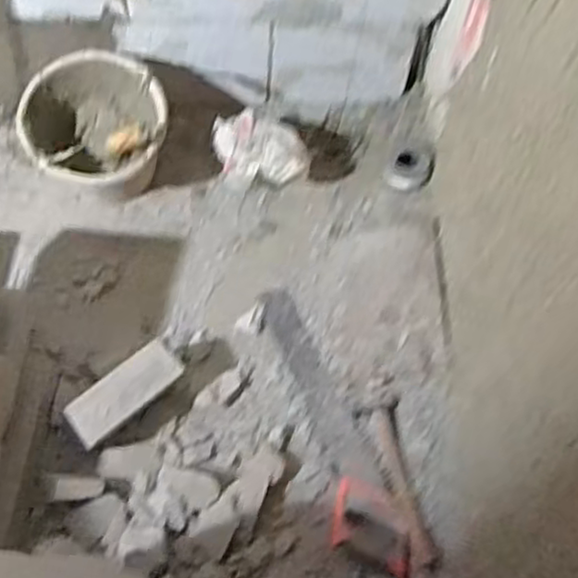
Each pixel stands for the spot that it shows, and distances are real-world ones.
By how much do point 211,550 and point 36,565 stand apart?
33.0 centimetres

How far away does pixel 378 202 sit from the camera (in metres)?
1.484

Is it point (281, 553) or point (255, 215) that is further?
point (255, 215)

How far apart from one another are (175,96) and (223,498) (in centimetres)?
88.1

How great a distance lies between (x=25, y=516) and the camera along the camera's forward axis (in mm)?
1095

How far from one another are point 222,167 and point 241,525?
0.703 meters

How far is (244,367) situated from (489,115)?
1.877 ft

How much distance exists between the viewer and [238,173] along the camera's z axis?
144.8 cm

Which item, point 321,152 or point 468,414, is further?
point 321,152

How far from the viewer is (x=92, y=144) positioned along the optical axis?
1.510 m

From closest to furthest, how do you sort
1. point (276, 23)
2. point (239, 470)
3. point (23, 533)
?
point (23, 533) < point (239, 470) < point (276, 23)

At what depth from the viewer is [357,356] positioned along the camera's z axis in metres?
1.315

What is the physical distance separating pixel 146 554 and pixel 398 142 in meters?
0.931

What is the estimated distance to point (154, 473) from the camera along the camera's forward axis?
1174 millimetres

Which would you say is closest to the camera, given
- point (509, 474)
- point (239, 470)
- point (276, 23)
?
point (509, 474)

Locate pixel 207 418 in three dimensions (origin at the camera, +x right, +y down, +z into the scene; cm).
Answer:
(-14.4, 22.9, 124.4)

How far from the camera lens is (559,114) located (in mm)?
895

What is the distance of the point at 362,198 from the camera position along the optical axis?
4.928 feet

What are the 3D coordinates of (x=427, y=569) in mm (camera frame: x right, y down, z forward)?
(212, 434, 1112)

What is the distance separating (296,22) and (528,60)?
0.567m

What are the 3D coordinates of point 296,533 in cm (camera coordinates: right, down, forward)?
(1.2, 40.1, 115.9)

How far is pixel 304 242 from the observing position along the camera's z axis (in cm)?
147.5

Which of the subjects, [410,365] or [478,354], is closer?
[478,354]
